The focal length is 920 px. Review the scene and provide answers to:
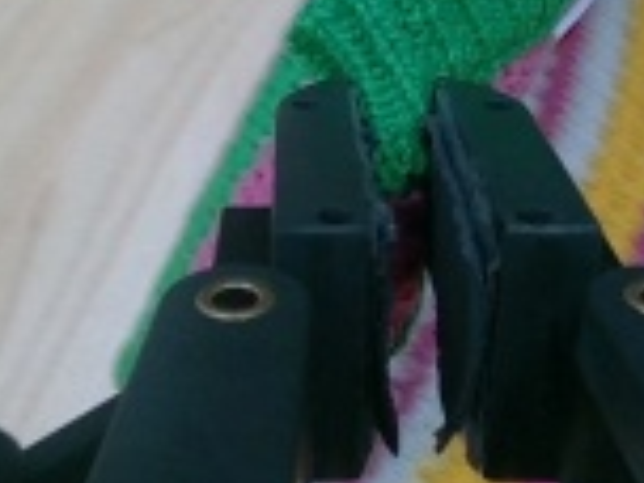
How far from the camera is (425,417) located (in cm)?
16.2

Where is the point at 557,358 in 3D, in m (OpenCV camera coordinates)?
(0.019, 0.009, 0.075)

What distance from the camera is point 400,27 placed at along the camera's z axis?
100 mm

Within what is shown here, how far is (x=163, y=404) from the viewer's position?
6.1 cm

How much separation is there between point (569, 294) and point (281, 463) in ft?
0.10

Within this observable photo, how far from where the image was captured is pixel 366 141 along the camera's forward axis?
9.7 centimetres

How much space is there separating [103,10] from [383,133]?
15.7 centimetres

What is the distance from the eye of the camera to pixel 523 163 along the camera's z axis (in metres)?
0.08

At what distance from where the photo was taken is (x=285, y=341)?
67mm

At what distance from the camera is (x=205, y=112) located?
212mm

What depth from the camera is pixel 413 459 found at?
16.2 cm

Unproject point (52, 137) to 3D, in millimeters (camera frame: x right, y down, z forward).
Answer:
(-64, -25, 217)

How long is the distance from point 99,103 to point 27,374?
0.222 feet

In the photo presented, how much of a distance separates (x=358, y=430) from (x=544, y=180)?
0.03 m

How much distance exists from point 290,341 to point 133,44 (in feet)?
0.57

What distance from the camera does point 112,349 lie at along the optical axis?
18.7 cm

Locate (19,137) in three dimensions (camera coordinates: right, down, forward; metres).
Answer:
(-0.073, -0.025, 0.220)
